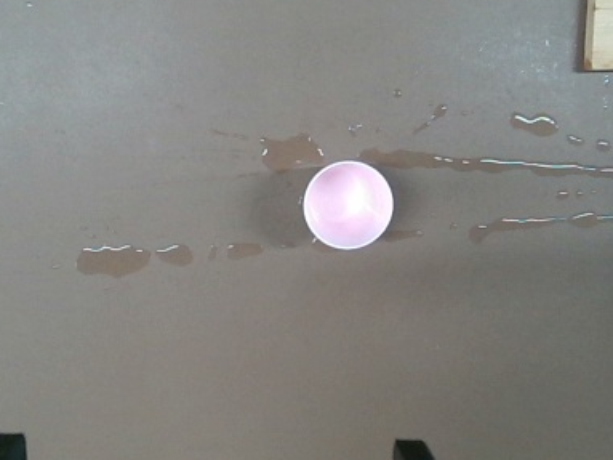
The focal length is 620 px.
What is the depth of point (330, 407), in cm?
66.3
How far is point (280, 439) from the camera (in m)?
0.671
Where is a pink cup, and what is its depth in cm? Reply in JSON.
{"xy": [349, 201], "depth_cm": 57.3}
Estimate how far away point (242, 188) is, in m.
0.617
